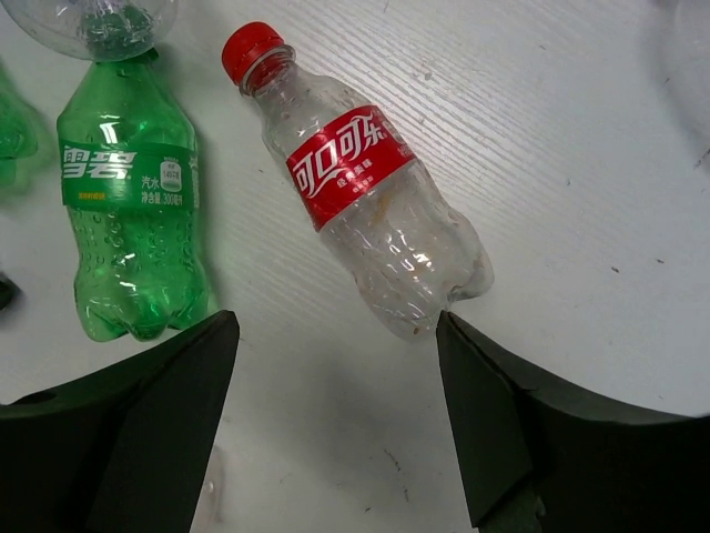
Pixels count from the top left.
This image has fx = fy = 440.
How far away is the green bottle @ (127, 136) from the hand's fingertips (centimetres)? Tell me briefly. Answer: I'd put it at 13.1 centimeters.
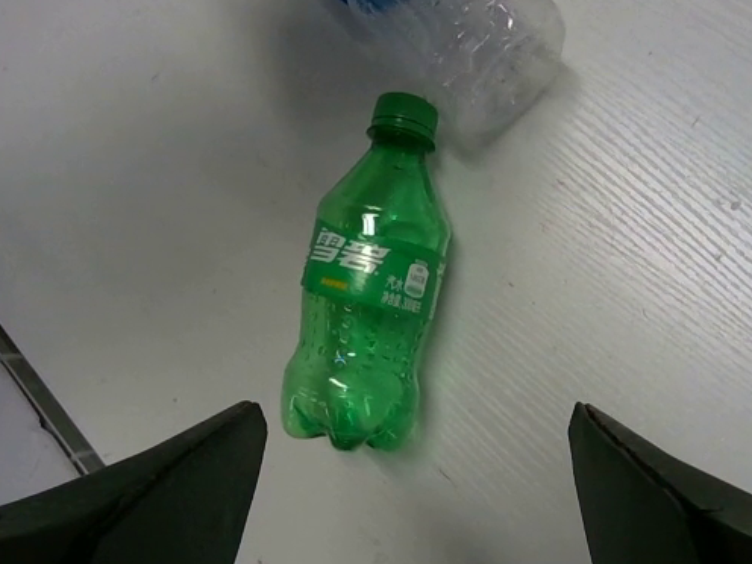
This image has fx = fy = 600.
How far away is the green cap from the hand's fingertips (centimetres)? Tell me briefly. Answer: I'd put it at 17.0 centimeters.
